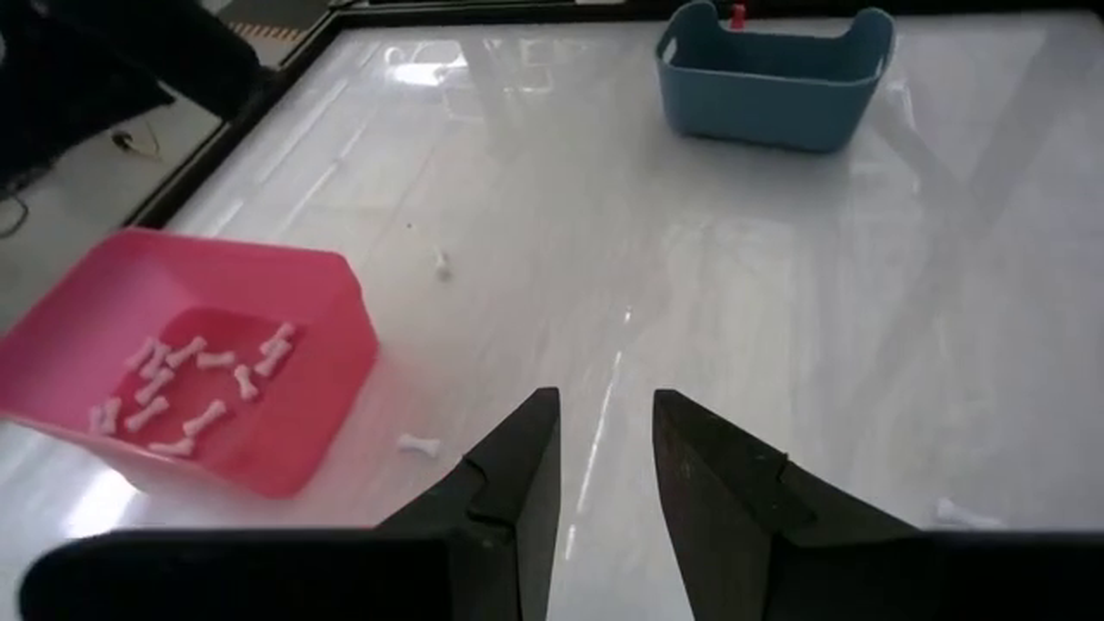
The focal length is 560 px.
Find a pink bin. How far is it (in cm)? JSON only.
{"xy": [169, 287], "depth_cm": 37.5}
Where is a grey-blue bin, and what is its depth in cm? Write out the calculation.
Location: (768, 88)
Edge pixels: (660, 71), (877, 81)
Size in pixels = √((877 − 660)² + (81 − 71)²) = 217 px
True size ≈ 13.7 cm
Distance = focal length × true size / size in pixels = 560 × 13.7 / 217 = 35.4 cm
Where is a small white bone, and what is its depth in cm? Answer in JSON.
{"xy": [423, 445], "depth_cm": 30.1}
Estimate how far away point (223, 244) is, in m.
0.326
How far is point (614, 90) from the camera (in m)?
0.482
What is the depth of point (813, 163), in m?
0.393
